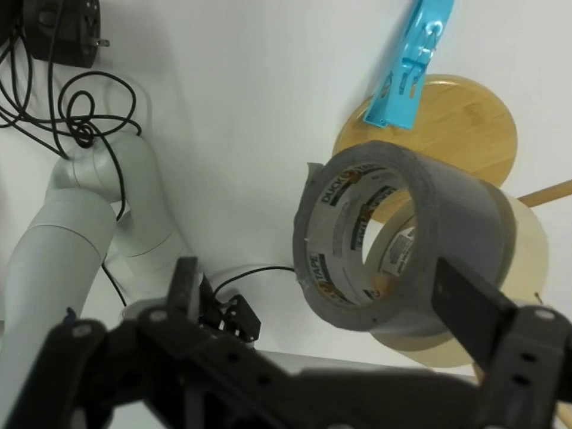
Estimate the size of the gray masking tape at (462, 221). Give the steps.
Actual size ≈ 8.9 cm
Opposite edges: (374, 332), (426, 157)
Apparent size = √((426 - 374)² + (332 - 157)²) = 183 px
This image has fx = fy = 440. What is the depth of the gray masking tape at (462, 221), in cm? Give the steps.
Depth = focal length · actual size / apparent size = 440 · 8.9 / 183 = 21.4 cm
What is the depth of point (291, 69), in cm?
41.4
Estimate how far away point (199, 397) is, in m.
0.095
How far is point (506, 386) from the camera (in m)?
0.082
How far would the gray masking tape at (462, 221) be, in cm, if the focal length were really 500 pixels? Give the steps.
Depth = focal length · actual size / apparent size = 500 · 8.9 / 183 = 24.3 cm
